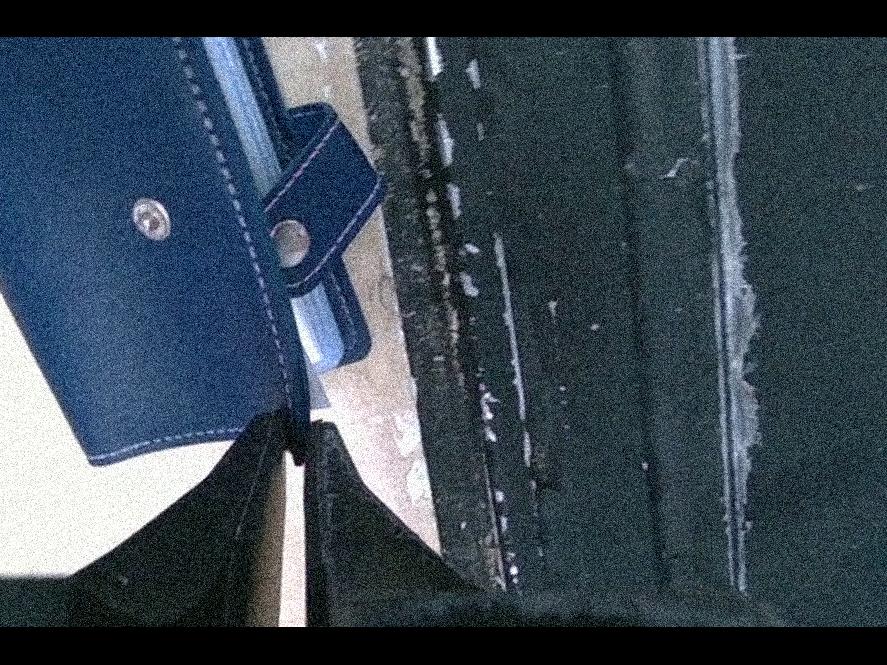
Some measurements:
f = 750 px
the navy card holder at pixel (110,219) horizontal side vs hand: left
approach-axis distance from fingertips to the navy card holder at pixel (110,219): 3.1 cm
